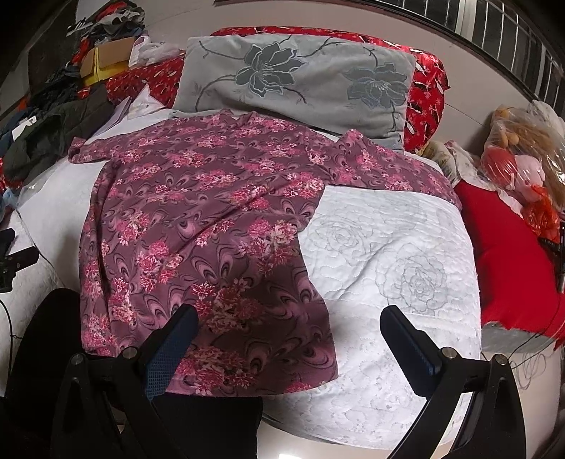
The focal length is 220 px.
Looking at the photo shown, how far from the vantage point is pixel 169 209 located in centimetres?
25.0

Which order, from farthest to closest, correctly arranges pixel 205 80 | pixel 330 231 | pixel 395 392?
pixel 205 80 > pixel 330 231 > pixel 395 392

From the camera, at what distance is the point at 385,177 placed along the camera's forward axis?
0.365 meters

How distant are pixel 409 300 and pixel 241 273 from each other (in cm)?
19.2

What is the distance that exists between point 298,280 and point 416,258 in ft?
0.571

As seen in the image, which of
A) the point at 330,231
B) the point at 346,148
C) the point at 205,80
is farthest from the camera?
the point at 205,80

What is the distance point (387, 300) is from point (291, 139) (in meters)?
0.344

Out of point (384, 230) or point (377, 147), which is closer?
point (384, 230)

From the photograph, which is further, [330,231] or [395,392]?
[330,231]

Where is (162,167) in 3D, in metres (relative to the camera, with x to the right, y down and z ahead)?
(-0.207, -0.110, 0.331)

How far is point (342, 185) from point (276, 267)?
0.677 feet

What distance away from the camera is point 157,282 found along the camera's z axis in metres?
0.209

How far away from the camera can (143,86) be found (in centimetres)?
62.5

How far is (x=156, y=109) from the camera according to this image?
63.0 centimetres

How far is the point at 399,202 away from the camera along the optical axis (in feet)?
1.065

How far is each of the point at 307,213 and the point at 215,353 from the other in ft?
0.655

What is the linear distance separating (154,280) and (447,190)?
0.555m

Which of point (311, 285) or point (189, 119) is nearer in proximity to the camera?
point (311, 285)

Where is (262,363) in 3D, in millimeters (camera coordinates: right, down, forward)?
(-18, 117, 166)

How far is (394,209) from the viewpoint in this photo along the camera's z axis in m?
0.311

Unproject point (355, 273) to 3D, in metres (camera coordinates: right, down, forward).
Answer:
(0.082, 0.049, 0.236)

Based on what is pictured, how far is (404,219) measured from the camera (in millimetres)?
296

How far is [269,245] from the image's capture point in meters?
0.203
